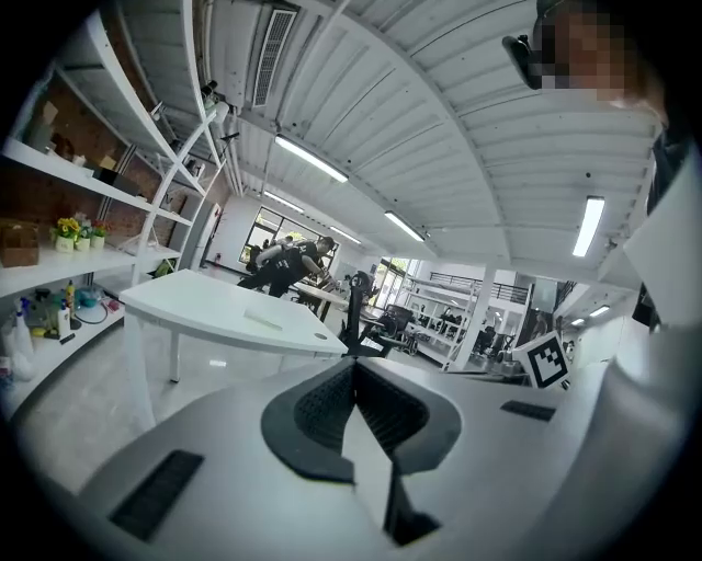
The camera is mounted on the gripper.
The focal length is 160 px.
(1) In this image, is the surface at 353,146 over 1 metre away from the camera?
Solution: yep
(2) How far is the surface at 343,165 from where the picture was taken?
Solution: 2.60 metres
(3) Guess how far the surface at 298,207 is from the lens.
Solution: 4.51 metres
